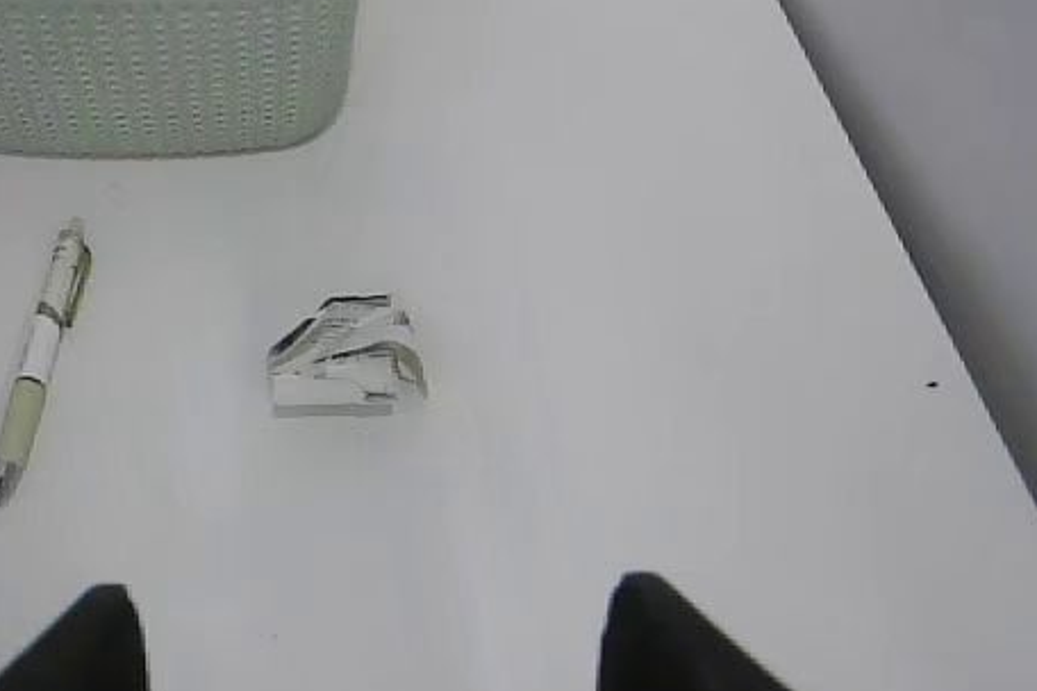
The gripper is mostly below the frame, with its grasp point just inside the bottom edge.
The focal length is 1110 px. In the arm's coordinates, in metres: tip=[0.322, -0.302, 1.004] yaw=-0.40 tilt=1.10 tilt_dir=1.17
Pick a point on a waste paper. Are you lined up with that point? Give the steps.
Waste paper: at (349, 360)
Where the gripper would land if lowered vertically: below the picture
Error right in the picture ~ -0.007 m
Error up in the picture ~ 0.234 m
Picture right, in the arm's axes = (cos(yaw), sin(yaw)) = (cos(-0.40), sin(-0.40)) = (0.921, -0.389)
Picture up, in the arm's axes = (-sin(yaw), cos(yaw)) = (0.389, 0.921)
Move = error right * picture right + error up * picture up = -0.007 * (0.921, -0.389) + 0.234 * (0.389, 0.921) = (0.085, 0.218) m
New position = tip + move = (0.322, -0.302) + (0.085, 0.218) = (0.407, -0.084) m
Distance to move = sqrt(0.085**2 + 0.218**2) = 0.234 m
Lined up (within 0.02 m)? 0.234 >= 0.02, so no
